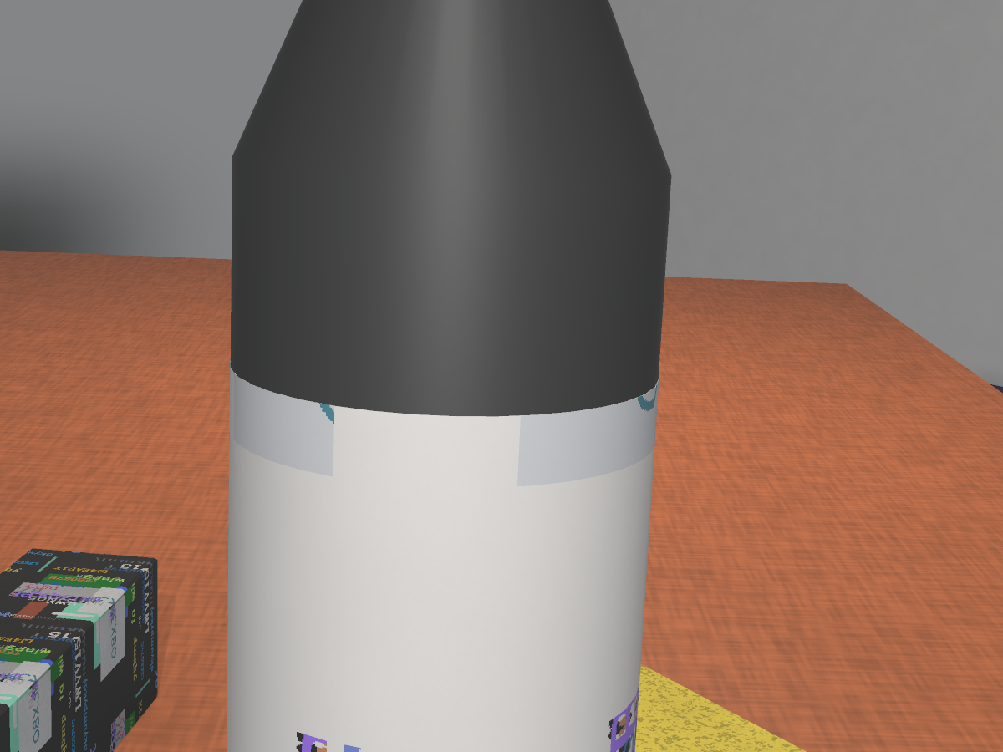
Prompt: Give the 3D distance separating the point at (58, 623) and the point at (25, 345). Tell me briefly.
Response: roughly 617 millimetres

Prompt: In terms of distance from the camera, does the point at (445, 744) exceed the point at (812, 634)?
Response: no

Prompt: Verify: the point at (918, 741) has smaller depth from the camera than the point at (303, 104).
Response: no

Prompt: Which is the far one, the point at (25, 345) or the point at (58, 623)? Tell me briefly.
Response: The point at (25, 345), it's more distant.

Prompt: How far apart, point to point, are the point at (918, 741) and the point at (303, 104)? Tell me briefly.
Response: Estimated: 332 millimetres.

Prompt: Find the depth of the point at (770, 748). Tell me briefly.
Response: 418 millimetres or so.

